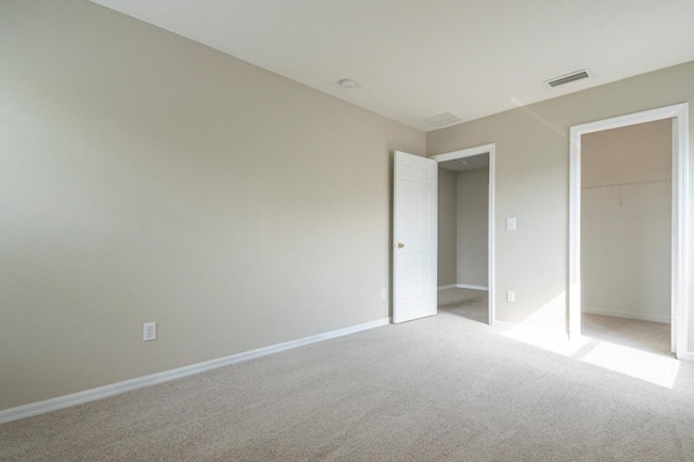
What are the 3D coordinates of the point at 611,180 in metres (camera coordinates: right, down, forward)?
(3.55, -0.67, 4.37)

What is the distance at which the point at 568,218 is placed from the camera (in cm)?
344

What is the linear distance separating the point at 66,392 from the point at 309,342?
6.07 ft

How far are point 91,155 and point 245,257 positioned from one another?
1.29 meters

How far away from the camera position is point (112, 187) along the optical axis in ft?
7.77

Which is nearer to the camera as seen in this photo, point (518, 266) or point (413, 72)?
point (413, 72)

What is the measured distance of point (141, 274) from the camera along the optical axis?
248 cm

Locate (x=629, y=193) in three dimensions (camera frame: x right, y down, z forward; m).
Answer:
(3.67, -0.49, 4.23)

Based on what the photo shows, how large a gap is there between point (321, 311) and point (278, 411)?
1.50 m

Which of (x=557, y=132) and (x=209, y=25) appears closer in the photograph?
(x=209, y=25)

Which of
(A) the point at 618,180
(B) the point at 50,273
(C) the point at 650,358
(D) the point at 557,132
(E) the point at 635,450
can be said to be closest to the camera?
(E) the point at 635,450

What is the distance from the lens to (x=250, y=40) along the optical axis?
2682 millimetres

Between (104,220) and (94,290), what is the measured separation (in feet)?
1.53

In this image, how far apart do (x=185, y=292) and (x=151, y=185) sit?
838mm

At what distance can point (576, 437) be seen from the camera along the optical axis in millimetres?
1753

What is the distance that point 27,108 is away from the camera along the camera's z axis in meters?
2.10

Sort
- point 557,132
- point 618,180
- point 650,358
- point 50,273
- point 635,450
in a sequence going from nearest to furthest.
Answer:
point 635,450
point 50,273
point 650,358
point 557,132
point 618,180

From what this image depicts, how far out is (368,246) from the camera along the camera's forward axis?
4.06 metres

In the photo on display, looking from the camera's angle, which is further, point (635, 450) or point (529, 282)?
point (529, 282)

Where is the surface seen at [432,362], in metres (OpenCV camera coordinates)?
(0.74, 1.12, 2.88)

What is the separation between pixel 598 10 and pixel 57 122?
358 cm

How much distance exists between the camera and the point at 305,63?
3007 millimetres

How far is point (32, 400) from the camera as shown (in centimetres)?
211
